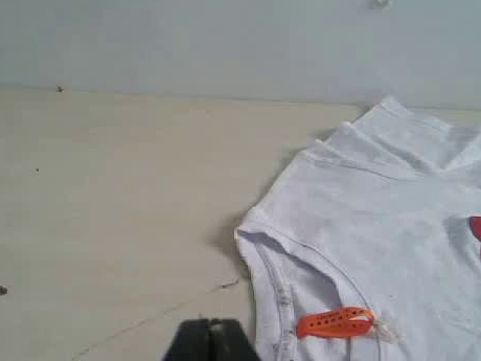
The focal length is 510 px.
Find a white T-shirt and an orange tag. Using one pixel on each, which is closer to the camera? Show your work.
White T-shirt: at (367, 225), depth ≈ 44.8 cm
Orange tag: at (348, 321), depth ≈ 33.8 cm
Comparison: 33.8 < 44.8
Answer: orange tag
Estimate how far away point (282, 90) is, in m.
0.663
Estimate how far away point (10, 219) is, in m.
0.440
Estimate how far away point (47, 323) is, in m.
0.347
